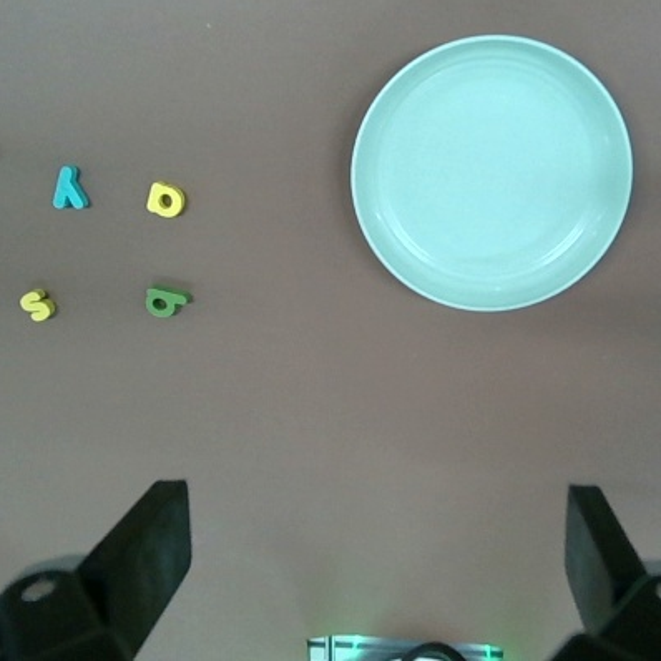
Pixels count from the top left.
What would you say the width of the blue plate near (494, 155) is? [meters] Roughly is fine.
0.20 m

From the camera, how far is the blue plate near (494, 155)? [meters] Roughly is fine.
0.47 m

